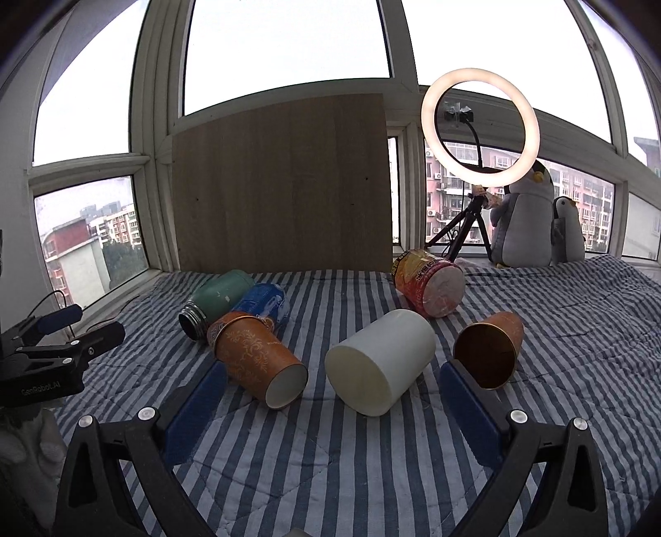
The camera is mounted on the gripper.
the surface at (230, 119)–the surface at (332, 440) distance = 64.9 centimetres
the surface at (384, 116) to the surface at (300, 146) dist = 19.4 centimetres
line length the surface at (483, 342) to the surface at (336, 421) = 17.1 centimetres
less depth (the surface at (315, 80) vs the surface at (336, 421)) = the surface at (336, 421)
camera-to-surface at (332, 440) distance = 18.6 centimetres
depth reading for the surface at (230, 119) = 47.9 centimetres
